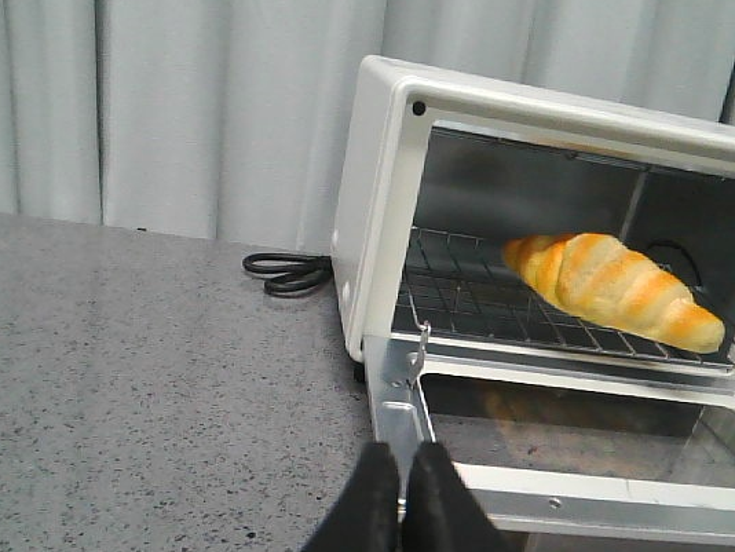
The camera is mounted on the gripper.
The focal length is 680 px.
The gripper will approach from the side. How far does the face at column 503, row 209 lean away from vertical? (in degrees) Around 5°.
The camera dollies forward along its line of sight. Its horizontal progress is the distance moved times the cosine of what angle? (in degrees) Around 20°.
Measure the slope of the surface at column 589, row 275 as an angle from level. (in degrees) Around 55°.
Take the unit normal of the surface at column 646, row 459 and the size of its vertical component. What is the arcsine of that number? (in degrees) Around 88°.
